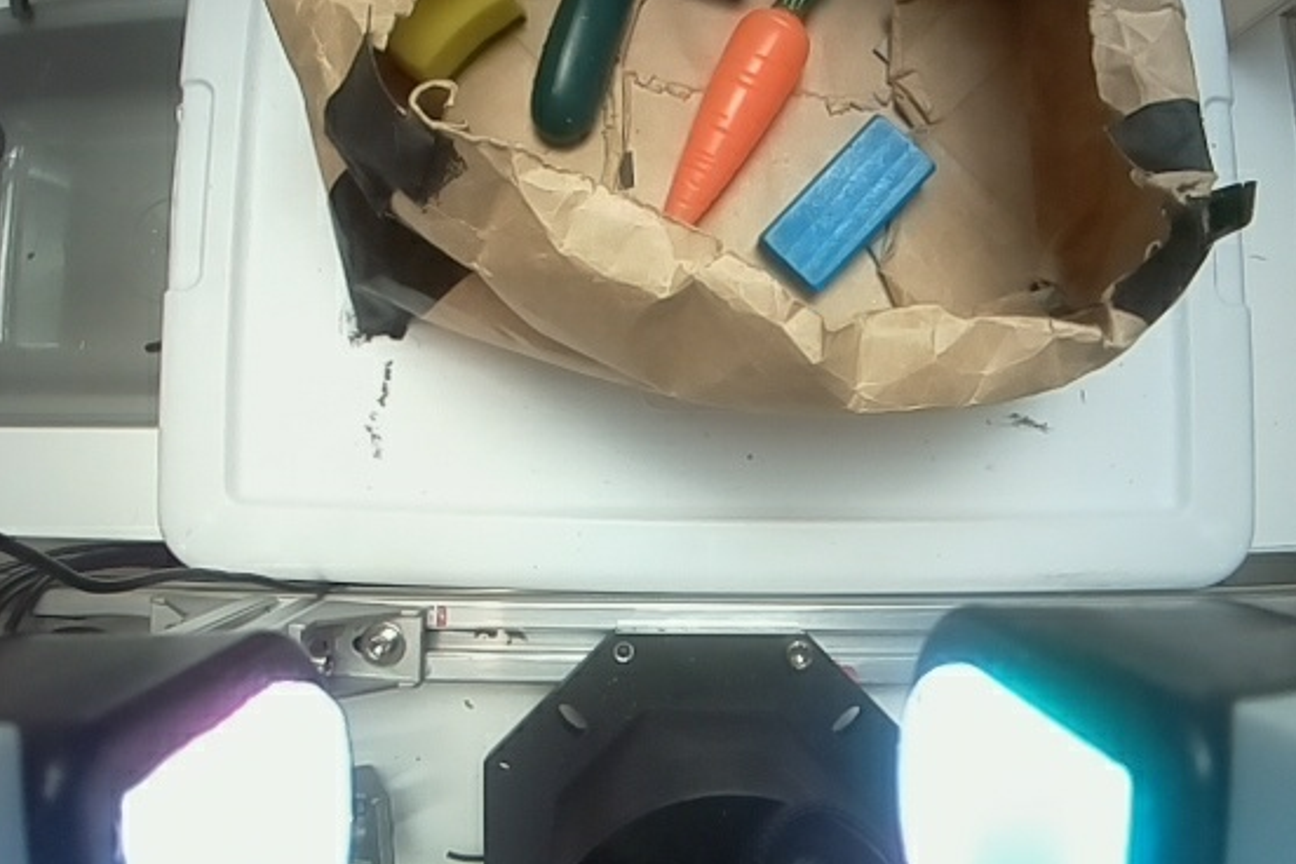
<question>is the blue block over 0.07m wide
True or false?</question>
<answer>false</answer>
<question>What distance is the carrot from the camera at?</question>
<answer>0.270m, roughly.</answer>
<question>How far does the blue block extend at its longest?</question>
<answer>Roughly 0.062m at its longest.</answer>
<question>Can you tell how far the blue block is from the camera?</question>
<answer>Estimated at 0.270m.</answer>
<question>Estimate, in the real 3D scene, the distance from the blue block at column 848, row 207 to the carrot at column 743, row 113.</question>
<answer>I get 0.050m.</answer>
